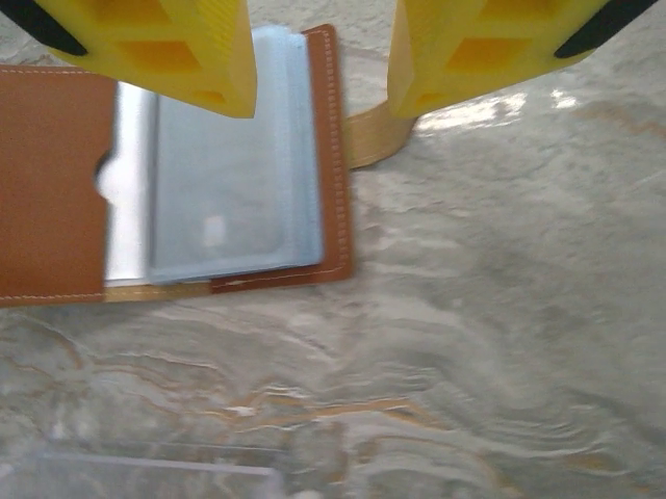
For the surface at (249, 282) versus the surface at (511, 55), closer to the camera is the surface at (511, 55).
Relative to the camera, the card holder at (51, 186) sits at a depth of 17 centimetres.
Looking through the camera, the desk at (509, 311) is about 13 centimetres away.
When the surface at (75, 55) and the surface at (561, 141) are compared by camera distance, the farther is the surface at (561, 141).
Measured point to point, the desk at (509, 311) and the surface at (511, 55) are 9 centimetres apart.
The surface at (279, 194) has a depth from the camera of 14 centimetres.
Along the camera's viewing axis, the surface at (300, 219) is 14 centimetres out.
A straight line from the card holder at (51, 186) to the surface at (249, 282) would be 9 centimetres long.
